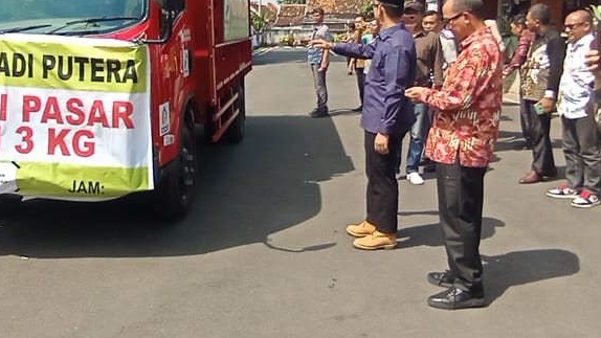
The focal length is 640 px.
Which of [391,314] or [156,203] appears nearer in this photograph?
[391,314]

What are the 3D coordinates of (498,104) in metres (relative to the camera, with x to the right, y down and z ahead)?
(1.16, -0.40, 4.01)

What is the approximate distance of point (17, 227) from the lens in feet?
17.5

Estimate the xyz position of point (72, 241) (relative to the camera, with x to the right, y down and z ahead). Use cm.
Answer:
(-186, 59, 503)

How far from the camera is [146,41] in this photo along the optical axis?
4.40 meters

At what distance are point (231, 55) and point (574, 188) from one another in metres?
4.33

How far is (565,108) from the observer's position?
6.48m

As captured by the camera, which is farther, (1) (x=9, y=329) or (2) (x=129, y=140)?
(2) (x=129, y=140)

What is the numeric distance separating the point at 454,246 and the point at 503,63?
45.2 inches

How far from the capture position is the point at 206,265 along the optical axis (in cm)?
464

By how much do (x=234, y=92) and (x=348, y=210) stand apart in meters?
3.59

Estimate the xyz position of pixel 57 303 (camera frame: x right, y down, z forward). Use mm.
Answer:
(-1539, 850, 3917)

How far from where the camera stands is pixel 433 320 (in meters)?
3.94

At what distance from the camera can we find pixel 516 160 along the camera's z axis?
334 inches

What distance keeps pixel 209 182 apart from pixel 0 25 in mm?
3091

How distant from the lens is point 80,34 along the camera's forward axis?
4.55 m

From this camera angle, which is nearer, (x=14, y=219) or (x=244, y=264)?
(x=244, y=264)

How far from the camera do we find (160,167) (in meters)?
4.82

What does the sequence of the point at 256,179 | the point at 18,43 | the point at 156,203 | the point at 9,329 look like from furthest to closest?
the point at 256,179
the point at 156,203
the point at 18,43
the point at 9,329

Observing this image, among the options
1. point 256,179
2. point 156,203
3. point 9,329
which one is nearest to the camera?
point 9,329

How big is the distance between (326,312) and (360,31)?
7795mm

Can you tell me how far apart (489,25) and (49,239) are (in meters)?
3.67

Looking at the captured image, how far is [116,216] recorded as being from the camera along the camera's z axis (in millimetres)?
5711
